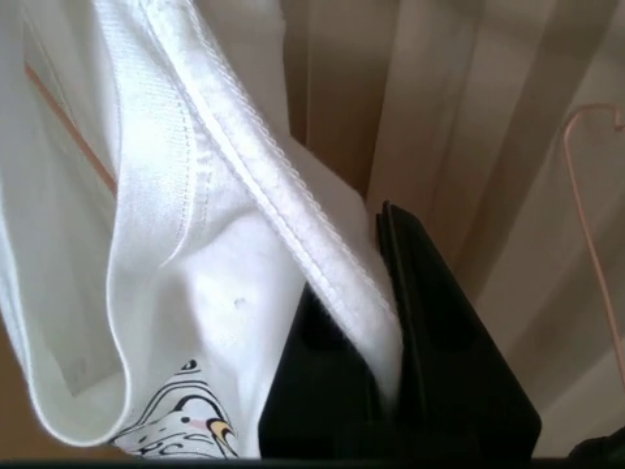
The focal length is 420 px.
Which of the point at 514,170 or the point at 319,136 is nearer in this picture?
the point at 514,170

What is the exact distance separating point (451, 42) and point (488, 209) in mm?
253

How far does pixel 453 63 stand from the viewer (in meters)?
0.524

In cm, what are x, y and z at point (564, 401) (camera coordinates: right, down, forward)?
(47.0, 31.2, 73.8)

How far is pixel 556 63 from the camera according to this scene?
1.438 feet

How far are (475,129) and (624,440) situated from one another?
40.0 cm

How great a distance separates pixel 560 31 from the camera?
42.1 centimetres

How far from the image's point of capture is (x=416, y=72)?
0.556 metres

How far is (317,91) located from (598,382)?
68.4cm

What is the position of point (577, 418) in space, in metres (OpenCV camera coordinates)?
(0.500, 0.348, 0.743)

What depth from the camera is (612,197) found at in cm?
48.7

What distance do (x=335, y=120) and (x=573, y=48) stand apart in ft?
1.325

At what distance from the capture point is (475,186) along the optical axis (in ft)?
2.041

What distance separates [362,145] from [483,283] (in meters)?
0.326

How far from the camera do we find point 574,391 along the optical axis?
2.296 feet

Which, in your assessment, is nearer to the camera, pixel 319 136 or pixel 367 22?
pixel 367 22

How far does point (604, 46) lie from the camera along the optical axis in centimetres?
39.5

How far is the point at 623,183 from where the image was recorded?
0.469 m

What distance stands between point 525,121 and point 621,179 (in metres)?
0.131

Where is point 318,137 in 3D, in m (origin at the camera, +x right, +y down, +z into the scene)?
(0.014, -0.188, 0.812)

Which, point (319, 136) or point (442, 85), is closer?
point (442, 85)
